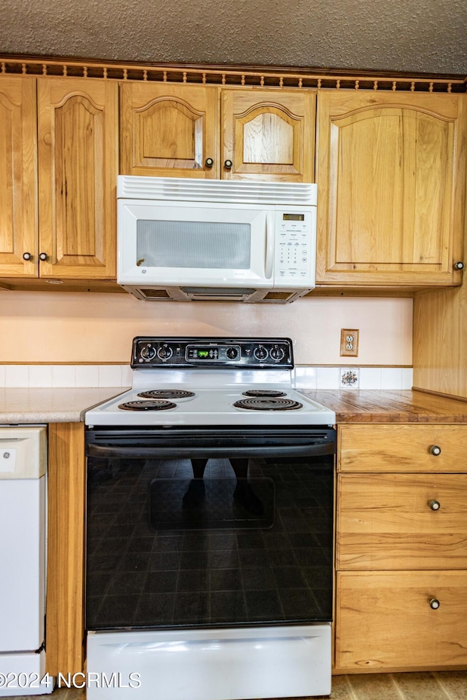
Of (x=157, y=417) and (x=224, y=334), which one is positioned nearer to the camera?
(x=157, y=417)

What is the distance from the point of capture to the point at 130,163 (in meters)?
1.47

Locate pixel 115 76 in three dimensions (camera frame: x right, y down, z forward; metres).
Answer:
(-0.46, -1.08, 1.49)

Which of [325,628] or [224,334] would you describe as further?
[224,334]

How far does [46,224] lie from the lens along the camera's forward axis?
4.82 feet

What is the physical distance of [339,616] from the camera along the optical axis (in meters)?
1.28

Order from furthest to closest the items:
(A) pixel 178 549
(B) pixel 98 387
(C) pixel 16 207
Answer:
1. (B) pixel 98 387
2. (C) pixel 16 207
3. (A) pixel 178 549

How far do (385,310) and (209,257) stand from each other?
987 mm

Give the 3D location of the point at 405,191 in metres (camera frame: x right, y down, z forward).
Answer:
(0.70, -0.65, 1.55)

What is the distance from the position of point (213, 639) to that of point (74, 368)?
4.07 ft

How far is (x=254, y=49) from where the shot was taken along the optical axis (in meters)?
1.59

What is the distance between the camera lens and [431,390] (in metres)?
1.75

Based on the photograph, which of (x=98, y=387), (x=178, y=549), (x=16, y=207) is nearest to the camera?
(x=178, y=549)

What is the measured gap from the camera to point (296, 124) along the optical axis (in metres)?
1.51

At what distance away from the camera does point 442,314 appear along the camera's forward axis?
1677 millimetres

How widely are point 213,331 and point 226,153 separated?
30.7 inches

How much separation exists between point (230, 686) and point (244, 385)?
108 centimetres

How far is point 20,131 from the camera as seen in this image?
145 cm

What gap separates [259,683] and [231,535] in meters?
0.50

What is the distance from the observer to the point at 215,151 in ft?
4.90

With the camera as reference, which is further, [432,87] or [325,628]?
[432,87]

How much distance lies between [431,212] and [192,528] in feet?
4.99

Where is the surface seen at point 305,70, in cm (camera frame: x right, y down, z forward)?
(31, -122, 165)
